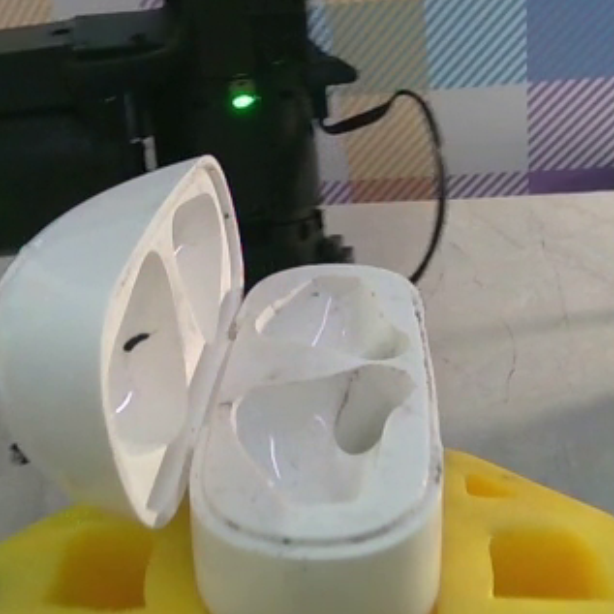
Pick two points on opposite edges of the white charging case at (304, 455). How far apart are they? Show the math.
Physical size: about 4.3 cm
Edge pixels: (64, 216), (438, 587)
Apparent size = sqrt((438 - 64)^2 + (587 - 216)^2) = 527 px
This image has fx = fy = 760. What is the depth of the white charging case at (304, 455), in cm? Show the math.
Distance from the camera = focal length * physical size / apparent size = 760 * 4.3 / 527 = 6.2 cm
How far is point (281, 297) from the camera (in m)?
0.086
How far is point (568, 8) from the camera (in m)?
0.657
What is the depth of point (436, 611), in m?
0.059
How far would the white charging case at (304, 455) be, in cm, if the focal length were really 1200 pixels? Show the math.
Distance from the camera = focal length * physical size / apparent size = 1200 * 4.3 / 527 = 9.8 cm
